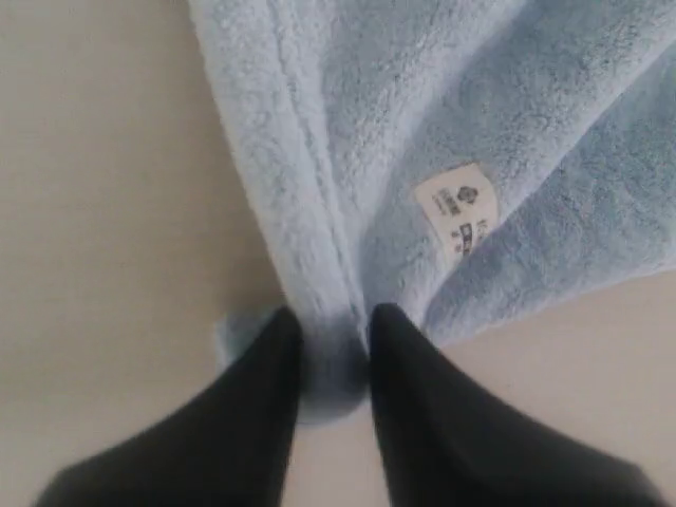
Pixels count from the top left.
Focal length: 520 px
Is the gripper's aim off the small white label by no more than 3cm? Answer yes or no.

no

Is the gripper's aim off the towel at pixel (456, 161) by no more than 3cm? Answer yes or no.

no

how much further forward from the jaw tips to the towel
Use centimeters. Roughly is fine.

6cm

depth of the small white label
Use centimeters. Roughly is fine.

16cm

